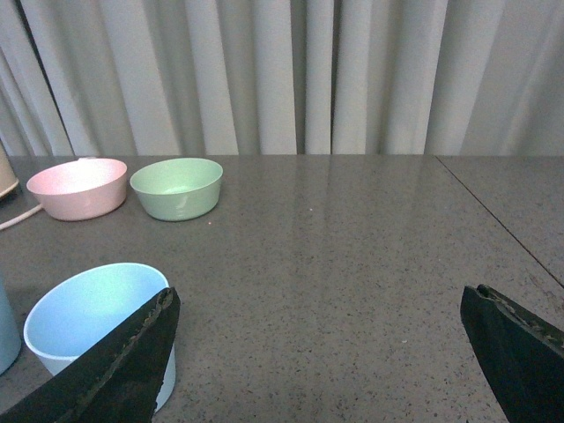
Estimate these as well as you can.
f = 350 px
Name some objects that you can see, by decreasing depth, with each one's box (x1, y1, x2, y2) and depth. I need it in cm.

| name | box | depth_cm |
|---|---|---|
| gray curtain | [0, 0, 564, 155] | 62.2 |
| green bowl | [130, 158, 223, 221] | 51.5 |
| pink bowl | [26, 159, 127, 220] | 50.4 |
| beige object | [0, 145, 19, 198] | 48.7 |
| white cable | [0, 204, 43, 231] | 46.4 |
| light blue cup | [0, 277, 21, 374] | 26.3 |
| light blue cup | [24, 263, 175, 411] | 23.5 |

